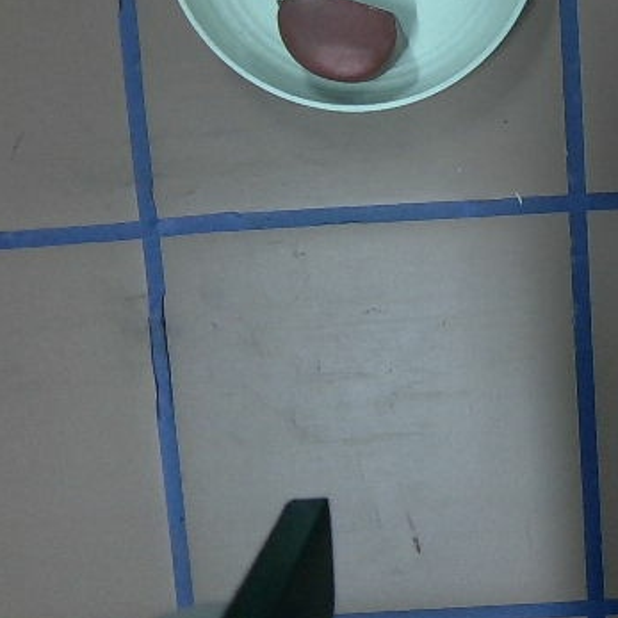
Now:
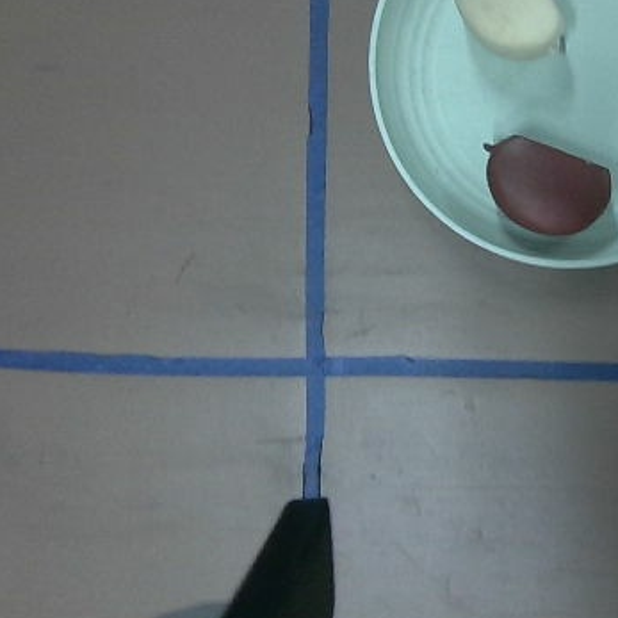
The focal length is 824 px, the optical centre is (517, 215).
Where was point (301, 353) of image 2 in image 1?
[135, 217]
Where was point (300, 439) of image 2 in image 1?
[142, 296]
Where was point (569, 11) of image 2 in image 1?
out of view
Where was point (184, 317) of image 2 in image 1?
[22, 192]
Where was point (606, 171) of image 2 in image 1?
[390, 15]
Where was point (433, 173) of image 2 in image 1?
[236, 34]
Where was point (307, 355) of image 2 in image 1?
[140, 218]
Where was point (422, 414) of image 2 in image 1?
[254, 264]
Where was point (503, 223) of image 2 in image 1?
[304, 76]
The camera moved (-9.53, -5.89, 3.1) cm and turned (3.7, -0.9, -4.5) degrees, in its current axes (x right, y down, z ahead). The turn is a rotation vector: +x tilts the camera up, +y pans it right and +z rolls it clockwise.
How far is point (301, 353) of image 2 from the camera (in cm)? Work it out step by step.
Match in image 1: (135, 217)
Lens distortion: small
Without the rotation = (135, 217) rotated by (-3.7, 0.9, 4.5) degrees = (149, 241)
Parallax in x = 149 − 301 = -152 px
Pixels from centre = 149 − 517 = -368 px
Depth = (focal length × move right − pixels from centre × move ahead) ÷ parallax = (824 × (-9.53) − (-368) × 3.1) ÷ (-152) = (-7852.72 − (-1140.8)) ÷ (-152) = -6711.92 ÷ (-152) = 44.2 cm
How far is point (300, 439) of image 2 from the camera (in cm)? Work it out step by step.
Match in image 1: (142, 296)
Lens distortion: small
Without the rotation = (142, 296) rotated by (-3.7, 0.9, 4.5) degrees = (148, 320)
Parallax in x = 148 − 300 = -152 px
Pixels from centre = 148 − 517 = -369 px
Depth = (focal length × move right − pixels from centre × move ahead) ÷ parallax = (824 × (-9.53) − (-369) × 3.1) ÷ (-152) = (-7852.72 − (-1143.9)) ÷ (-152) = -6708.82 ÷ (-152) = 44.1 cm
